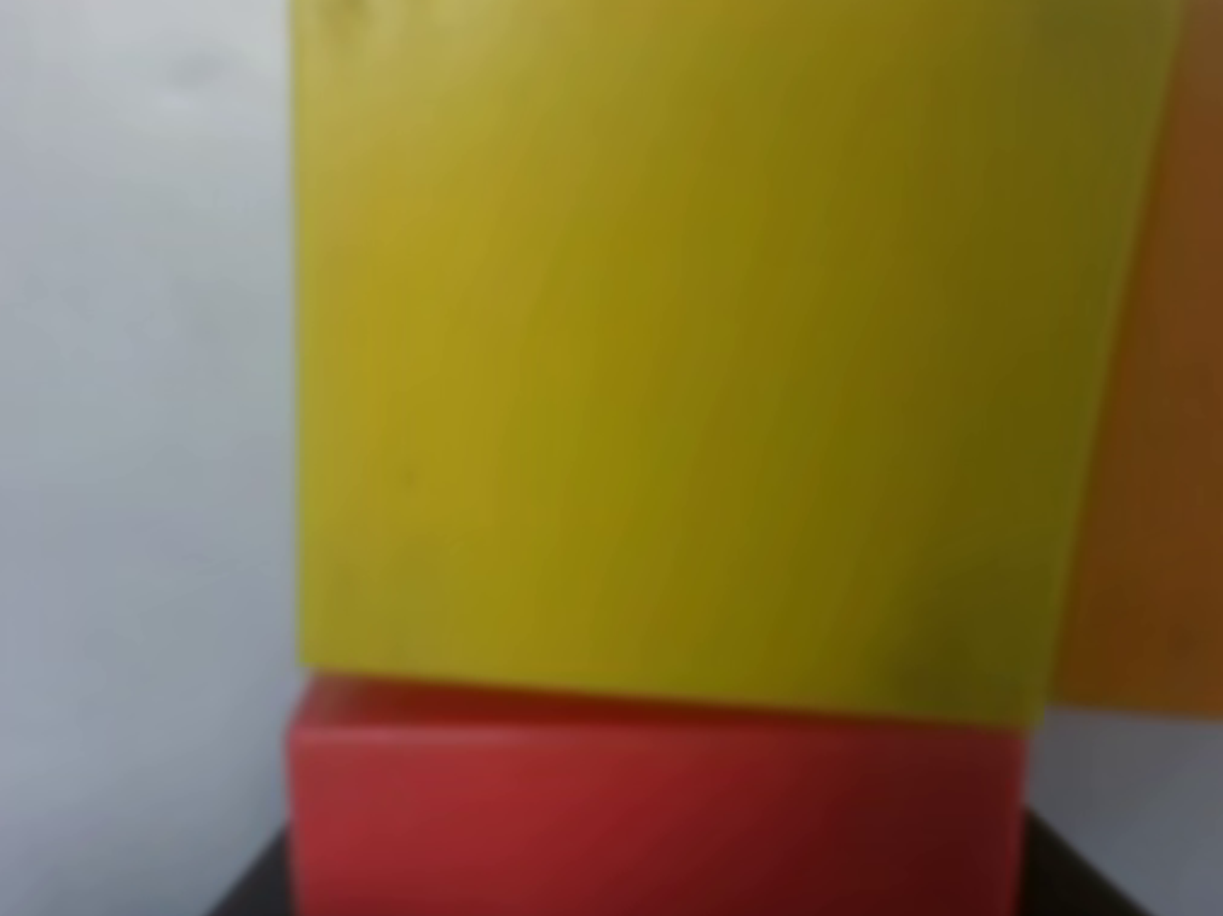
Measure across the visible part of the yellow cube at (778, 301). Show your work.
True size ≈ 4.3 cm
Endpoints: (301, 270), (1111, 323)
Size in pixels = √((1111 − 301)² + (323 − 270)²) = 812 px
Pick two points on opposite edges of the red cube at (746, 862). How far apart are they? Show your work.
True size ≈ 4.4 cm
Endpoints: (291, 862), (1018, 862)
Size in pixels = 1018 − 291 = 727 px
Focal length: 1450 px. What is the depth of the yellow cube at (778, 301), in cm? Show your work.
Distance from the camera = focal length × true size / size in pixels = 1450 × 4.3 / 812 = 7.7 cm
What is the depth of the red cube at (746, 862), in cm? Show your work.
Distance from the camera = focal length × true size / size in pixels = 1450 × 4.4 / 727 = 8.8 cm
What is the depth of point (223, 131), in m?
0.103
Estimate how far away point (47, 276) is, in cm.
10.7
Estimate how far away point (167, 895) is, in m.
0.124
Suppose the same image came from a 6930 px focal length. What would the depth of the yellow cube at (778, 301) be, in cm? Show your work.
Distance from the camera = focal length × true size / size in pixels = 6930 × 4.3 / 812 = 36.7 cm
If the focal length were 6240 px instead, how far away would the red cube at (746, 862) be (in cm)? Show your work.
Distance from the camera = focal length × true size / size in pixels = 6240 × 4.4 / 727 = 37.8 cm
